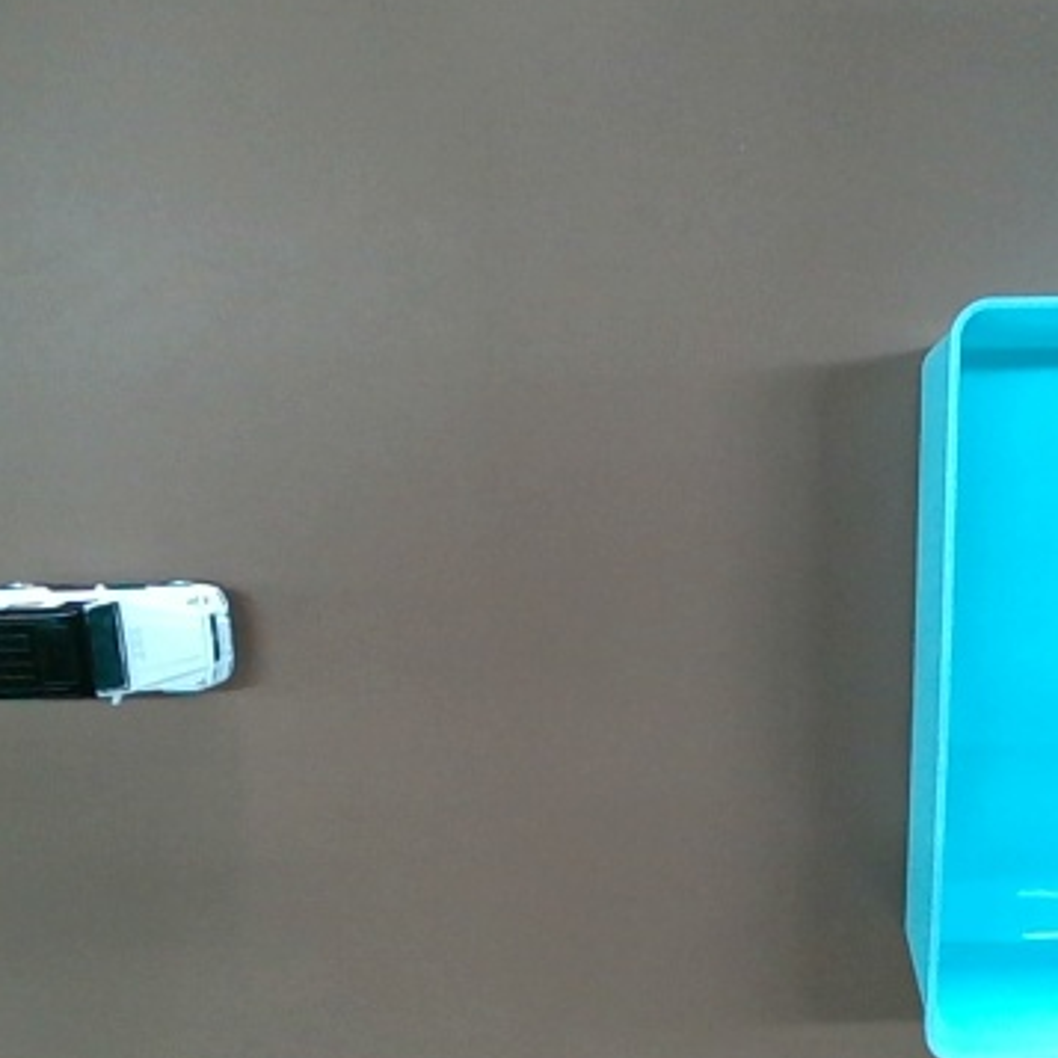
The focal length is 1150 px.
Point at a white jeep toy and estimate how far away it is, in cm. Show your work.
Location: (111, 638)
Edge pixels: (83, 586), (85, 696)
Apparent span = √((85 − 83)² + (696 − 586)²) = 110 px
Actual span ≈ 5.1 cm
Distance from the camera = focal length × actual span ÷ apparent span = 1150 × 5.1 ÷ 110 = 53.3 cm
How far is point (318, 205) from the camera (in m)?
0.523
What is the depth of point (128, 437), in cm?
54.8
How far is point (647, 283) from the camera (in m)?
0.529
